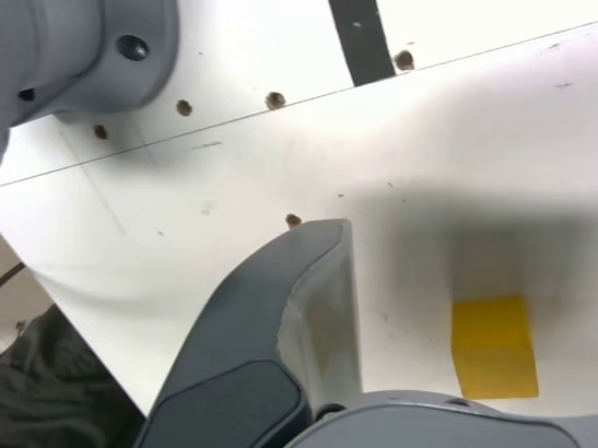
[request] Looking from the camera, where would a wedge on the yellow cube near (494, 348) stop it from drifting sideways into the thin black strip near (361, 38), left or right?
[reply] Left.
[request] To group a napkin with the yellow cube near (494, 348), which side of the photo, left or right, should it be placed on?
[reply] Right.
